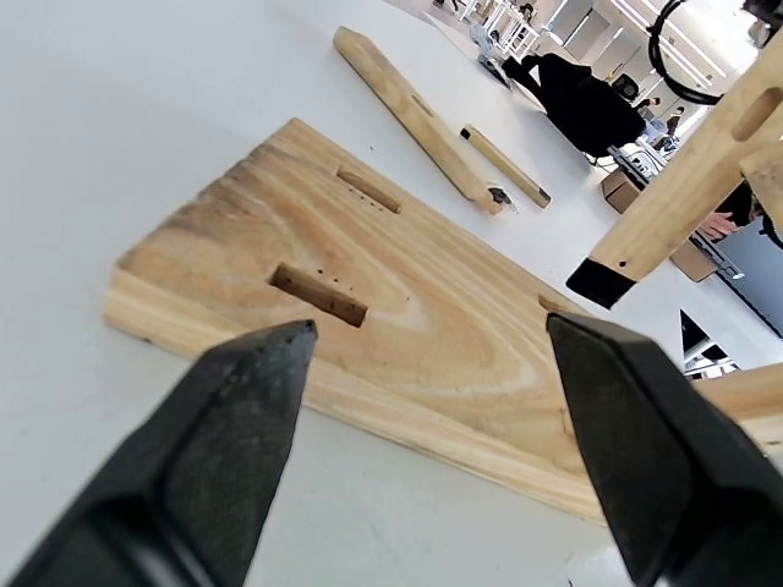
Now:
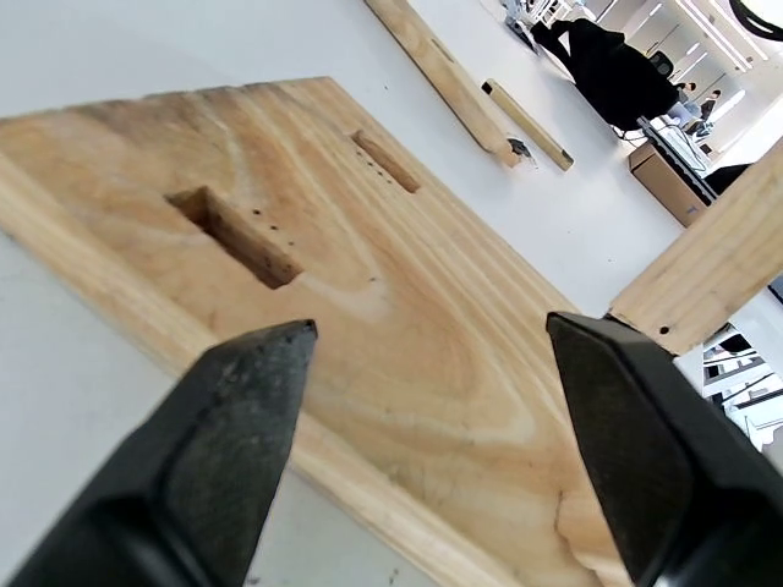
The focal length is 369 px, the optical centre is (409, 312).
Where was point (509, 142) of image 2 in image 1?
[490, 191]
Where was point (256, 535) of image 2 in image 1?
on the gripper
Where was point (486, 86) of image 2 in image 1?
[464, 132]
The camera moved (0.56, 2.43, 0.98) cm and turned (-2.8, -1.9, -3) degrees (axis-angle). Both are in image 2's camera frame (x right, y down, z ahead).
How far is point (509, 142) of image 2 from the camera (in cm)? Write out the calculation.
In image 1: (490, 191)
Lens distortion: small
Corrected for the turn = (490, 191) rotated by (2.8, 1.9, 3) degrees = (511, 174)
Disparity in y = 174 - 142 = 32 px
Pixels from centre = 174 - 312 = -138 px
Depth = (focal length · move down - pixels from centre · move ahead) / disparity = (369 · 2.43 - (-138) · 0.98) / 32 = (896.67 - (-135.24)) / 32 = 1031.91 / 32 = 32.2 cm
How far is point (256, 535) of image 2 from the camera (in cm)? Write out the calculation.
In image 1: it moves with the camera, so can't triangulate
Estimated depth ≈ 7.1 cm
